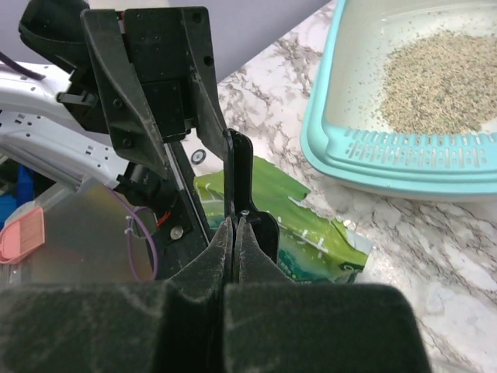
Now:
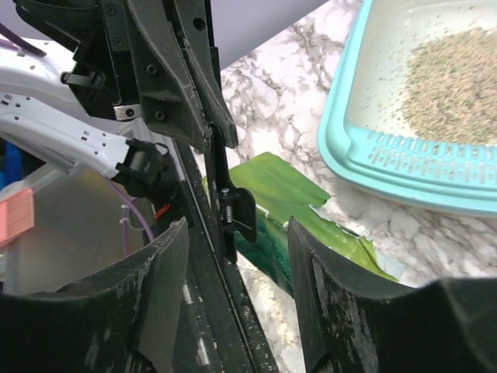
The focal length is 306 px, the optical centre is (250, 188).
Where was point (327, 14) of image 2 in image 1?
[309, 28]
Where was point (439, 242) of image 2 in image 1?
[421, 229]
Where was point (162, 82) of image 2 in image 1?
moved
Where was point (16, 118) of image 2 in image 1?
[28, 135]
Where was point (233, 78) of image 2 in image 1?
[225, 92]
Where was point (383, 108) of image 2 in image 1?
[363, 109]
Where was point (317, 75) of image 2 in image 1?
[302, 84]
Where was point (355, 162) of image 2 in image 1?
[334, 158]
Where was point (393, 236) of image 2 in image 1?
[377, 226]
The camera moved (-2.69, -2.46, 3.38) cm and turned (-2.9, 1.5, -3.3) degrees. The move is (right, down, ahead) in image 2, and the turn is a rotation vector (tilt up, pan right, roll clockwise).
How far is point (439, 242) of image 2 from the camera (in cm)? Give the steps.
In image 1: (421, 229)
Lens distortion: small
Corrected for the turn = (421, 229) rotated by (2.9, -1.5, 3.3) degrees = (407, 222)
Shift in x = 407 - 439 = -32 px
Pixels from centre = 407 - 250 = 157 px
Depth = (focal length * move right - pixels from centre * move ahead) / shift = (306 * (-2.69) - 157 * 3.38) / (-32) = (-823.14 - 530.66) / (-32) = -1353.8 / (-32) = 42.3 cm
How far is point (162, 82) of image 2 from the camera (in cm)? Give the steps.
In image 1: it moved, so can't triangulate
Estimated depth: about 20.2 cm
